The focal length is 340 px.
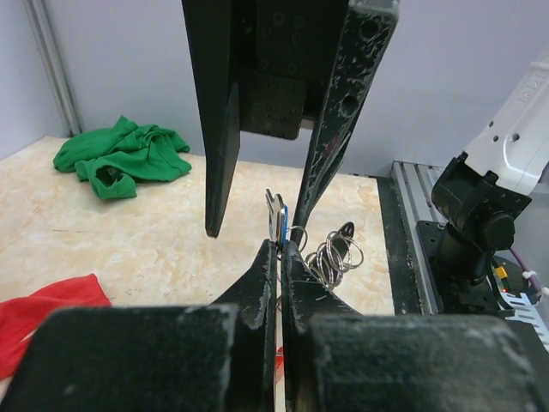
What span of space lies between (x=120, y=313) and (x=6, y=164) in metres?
0.761

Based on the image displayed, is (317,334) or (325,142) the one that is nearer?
(317,334)

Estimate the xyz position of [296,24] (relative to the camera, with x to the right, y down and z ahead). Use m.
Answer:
(0.008, -0.081, 0.148)

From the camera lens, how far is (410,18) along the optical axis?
21.88 inches

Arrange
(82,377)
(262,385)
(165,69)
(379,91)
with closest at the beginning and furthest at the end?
(82,377), (262,385), (379,91), (165,69)

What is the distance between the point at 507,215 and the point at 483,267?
0.092 m

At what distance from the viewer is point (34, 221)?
484 mm

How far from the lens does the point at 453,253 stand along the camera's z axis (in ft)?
1.328

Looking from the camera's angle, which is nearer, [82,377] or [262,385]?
[82,377]

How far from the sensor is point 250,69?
17.1 centimetres

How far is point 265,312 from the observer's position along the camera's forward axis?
7.2 cm

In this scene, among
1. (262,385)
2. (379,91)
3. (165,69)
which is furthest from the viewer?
(165,69)

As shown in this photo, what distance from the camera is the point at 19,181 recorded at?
56.8 centimetres

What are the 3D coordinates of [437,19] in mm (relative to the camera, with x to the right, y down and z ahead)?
(263, -311, 551)

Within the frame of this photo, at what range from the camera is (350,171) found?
726 mm

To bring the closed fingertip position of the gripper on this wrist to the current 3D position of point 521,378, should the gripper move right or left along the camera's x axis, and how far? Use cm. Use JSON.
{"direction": "right", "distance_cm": 2.1}

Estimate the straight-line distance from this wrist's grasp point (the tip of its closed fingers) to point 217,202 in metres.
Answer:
0.045

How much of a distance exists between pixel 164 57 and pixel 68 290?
0.491 m

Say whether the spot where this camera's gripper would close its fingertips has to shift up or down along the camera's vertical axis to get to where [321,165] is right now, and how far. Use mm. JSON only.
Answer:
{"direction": "up", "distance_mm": 39}

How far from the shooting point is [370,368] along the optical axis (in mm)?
31

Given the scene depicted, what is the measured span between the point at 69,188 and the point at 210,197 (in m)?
0.503

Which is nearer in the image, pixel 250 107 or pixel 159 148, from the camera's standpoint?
pixel 250 107

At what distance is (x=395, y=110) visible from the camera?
25.33 inches

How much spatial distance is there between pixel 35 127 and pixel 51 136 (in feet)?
0.128

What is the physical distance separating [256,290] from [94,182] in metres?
0.495

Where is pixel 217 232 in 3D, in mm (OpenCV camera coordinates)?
(-33, 14, 179)

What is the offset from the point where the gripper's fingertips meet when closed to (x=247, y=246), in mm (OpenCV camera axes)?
(-45, 37, 318)
